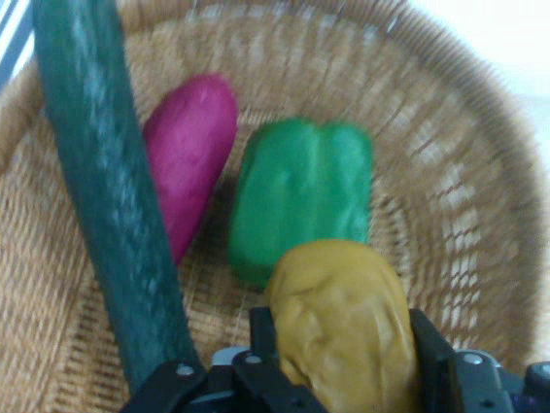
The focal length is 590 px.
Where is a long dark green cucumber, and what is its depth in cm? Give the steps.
Position in the image: (108, 204)
Opposite edges: (71, 199), (152, 180)
Apparent size = sqrt((152 - 71)^2 + (199 - 180)^2) = 83 px
Actual size: about 3.7 cm
Depth = focal length * actual size / apparent size = 590 * 3.7 / 83 = 26.3 cm
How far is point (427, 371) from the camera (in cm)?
15.0
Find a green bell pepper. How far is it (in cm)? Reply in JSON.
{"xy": [302, 194], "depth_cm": 26.3}
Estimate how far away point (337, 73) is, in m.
0.318
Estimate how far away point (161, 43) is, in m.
0.316
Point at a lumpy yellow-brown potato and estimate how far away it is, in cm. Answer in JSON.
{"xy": [349, 329], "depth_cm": 15.7}
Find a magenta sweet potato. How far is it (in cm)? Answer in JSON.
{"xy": [189, 156], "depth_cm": 29.3}
